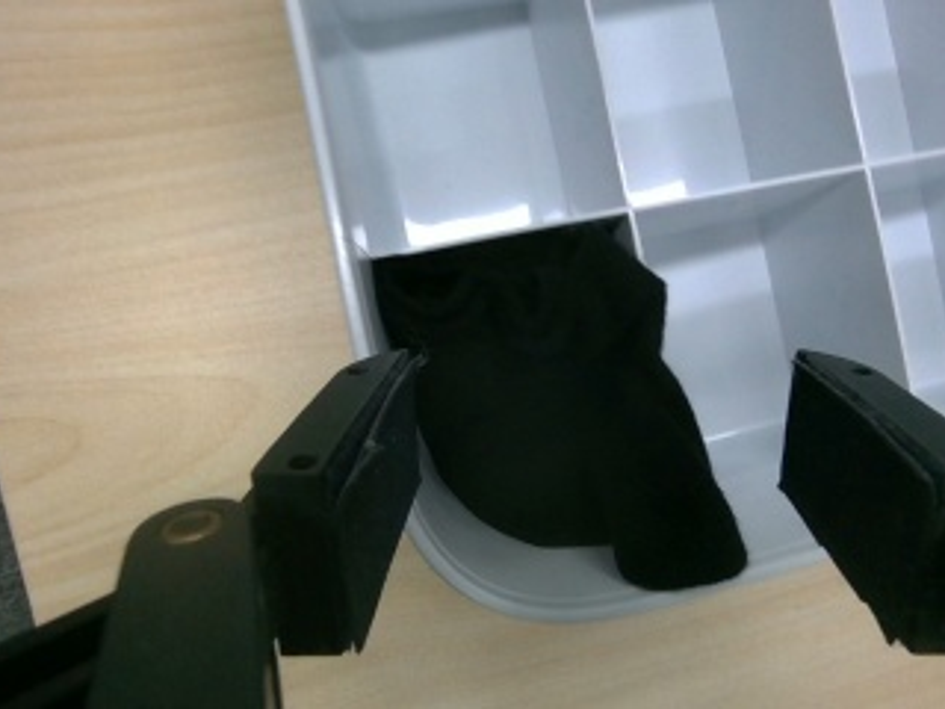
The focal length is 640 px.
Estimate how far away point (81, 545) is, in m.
0.177
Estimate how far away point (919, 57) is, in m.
0.207
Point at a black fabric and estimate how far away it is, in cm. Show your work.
Pixel: (556, 412)
Endpoints: (433, 455), (676, 381)
Apparent size = √((676 − 433)² + (455 − 381)²) = 254 px
True size ≈ 5.5 cm
Distance = focal length × true size ÷ apparent size = 640 × 5.5 ÷ 254 = 13.9 cm
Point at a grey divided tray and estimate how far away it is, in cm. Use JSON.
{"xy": [872, 166], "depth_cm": 15.4}
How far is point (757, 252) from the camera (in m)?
0.205
